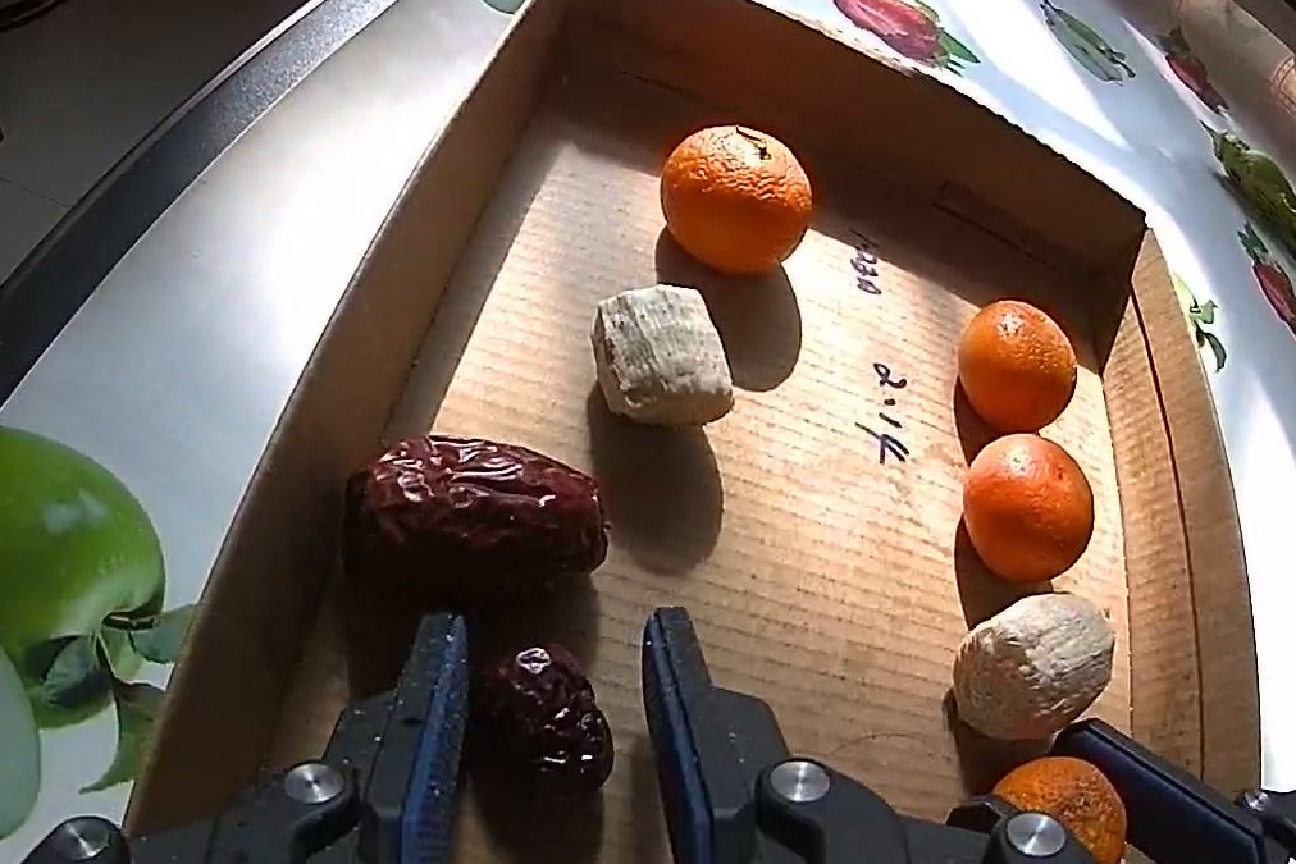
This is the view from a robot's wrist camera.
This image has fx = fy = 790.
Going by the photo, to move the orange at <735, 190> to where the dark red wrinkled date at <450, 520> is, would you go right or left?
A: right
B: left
B
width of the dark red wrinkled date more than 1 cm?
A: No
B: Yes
B
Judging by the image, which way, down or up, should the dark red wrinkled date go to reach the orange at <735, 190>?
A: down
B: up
B
